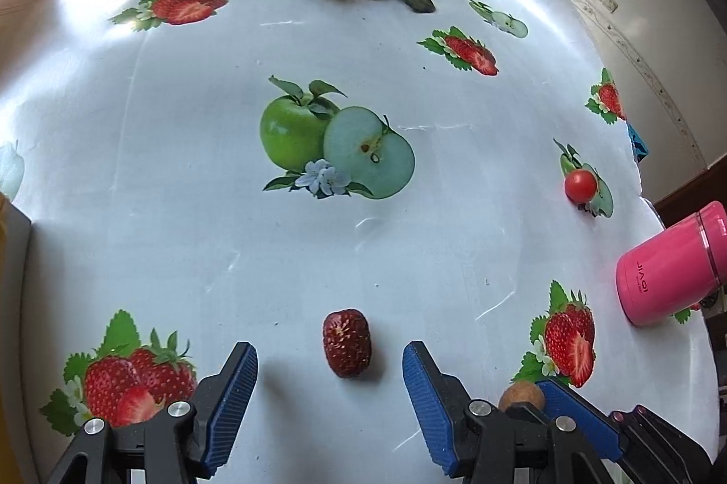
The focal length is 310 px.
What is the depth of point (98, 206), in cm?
12.7
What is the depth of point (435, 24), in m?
0.219
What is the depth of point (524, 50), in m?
0.255
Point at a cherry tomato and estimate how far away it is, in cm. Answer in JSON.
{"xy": [581, 185], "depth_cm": 18.2}
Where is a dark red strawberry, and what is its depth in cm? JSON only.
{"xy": [347, 342], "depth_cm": 12.4}
